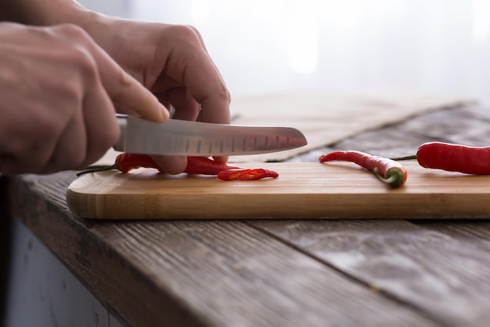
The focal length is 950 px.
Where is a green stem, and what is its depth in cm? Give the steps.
Pixel: (97, 169)
Endpoints: (77, 172), (117, 165)
Size in the image = √((117 − 77)² + (172 − 165)²) = 41 px
Physical size ≈ 3.2 cm
Depth = focal length × physical size ÷ size in the image = 950 × 3.2 ÷ 41 = 74.1 cm
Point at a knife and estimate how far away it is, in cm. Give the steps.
Pixel: (203, 137)
Endpoints: (121, 136), (306, 142)
Size in the image = √((306 − 121)² + (142 − 136)²) = 185 px
Physical size ≈ 12.9 cm
Depth = focal length × physical size ÷ size in the image = 950 × 12.9 ÷ 185 = 66.2 cm
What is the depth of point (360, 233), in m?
0.59
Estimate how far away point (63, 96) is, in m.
0.54
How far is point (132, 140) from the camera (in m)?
0.63
